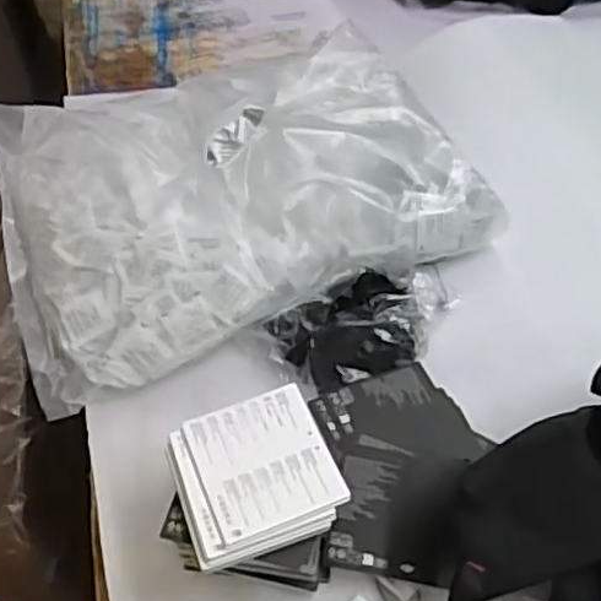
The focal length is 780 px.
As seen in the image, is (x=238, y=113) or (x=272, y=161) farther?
(x=238, y=113)

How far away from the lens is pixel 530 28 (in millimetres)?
1043

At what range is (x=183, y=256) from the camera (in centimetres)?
68.5

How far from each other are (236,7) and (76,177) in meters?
0.513

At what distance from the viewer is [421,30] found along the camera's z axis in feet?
3.523

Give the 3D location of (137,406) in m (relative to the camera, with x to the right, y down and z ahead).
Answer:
(-0.141, 0.092, 0.673)

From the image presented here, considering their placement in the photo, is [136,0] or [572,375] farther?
[136,0]

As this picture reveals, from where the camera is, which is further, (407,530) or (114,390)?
(114,390)

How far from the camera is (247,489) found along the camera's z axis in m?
0.539

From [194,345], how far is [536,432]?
0.294 m

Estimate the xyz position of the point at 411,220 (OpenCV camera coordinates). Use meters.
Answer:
(0.104, -0.075, 0.726)

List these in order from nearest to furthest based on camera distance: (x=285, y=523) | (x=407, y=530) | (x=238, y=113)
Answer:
(x=285, y=523)
(x=407, y=530)
(x=238, y=113)

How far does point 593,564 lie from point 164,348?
371 millimetres

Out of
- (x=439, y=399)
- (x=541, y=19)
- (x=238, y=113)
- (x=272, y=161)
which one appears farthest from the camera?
(x=541, y=19)

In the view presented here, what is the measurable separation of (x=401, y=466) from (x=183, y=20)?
77.4 centimetres

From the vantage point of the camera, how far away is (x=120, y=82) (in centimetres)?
99.1

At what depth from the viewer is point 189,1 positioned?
1.126m

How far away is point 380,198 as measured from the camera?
2.391ft

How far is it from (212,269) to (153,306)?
60 mm

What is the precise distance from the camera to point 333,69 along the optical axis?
87.6 cm

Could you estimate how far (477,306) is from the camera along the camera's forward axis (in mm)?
721

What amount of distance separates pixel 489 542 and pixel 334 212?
334 millimetres

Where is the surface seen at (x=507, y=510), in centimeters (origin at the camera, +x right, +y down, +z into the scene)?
(13.8, 14.0, 51.7)
